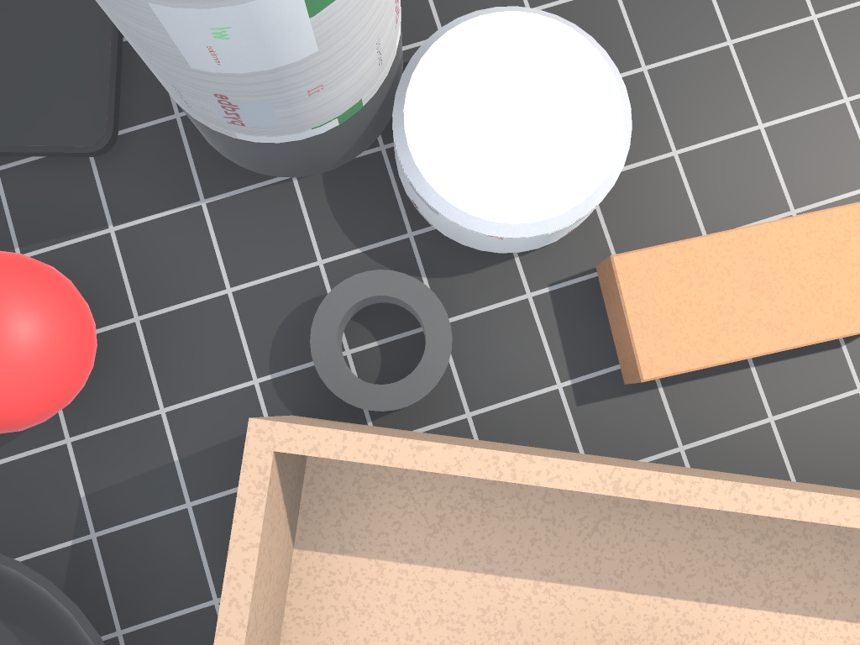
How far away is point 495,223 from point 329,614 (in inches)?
6.02

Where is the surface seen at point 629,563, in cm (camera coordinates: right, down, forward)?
(7.3, 8.9, 28.6)

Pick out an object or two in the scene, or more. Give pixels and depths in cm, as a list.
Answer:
- can (510, 128): 27.0 cm

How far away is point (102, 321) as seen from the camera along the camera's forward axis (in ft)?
0.971

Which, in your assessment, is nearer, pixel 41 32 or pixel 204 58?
pixel 204 58

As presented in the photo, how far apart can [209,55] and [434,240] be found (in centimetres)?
12.4

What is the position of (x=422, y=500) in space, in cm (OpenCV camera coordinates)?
(-0.3, 6.6, 28.8)

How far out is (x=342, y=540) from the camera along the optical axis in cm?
28.5

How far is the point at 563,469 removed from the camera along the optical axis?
218mm

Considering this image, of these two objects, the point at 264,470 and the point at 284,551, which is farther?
the point at 284,551

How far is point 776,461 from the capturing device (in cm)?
29.4

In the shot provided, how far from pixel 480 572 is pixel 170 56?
20.0 cm

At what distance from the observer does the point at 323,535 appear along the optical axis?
28.6cm

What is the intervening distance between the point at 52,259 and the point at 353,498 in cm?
14.7

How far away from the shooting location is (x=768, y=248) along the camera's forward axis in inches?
10.96

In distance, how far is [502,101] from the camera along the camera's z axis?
271 mm

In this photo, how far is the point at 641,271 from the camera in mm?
277

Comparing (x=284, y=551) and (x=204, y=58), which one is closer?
(x=204, y=58)
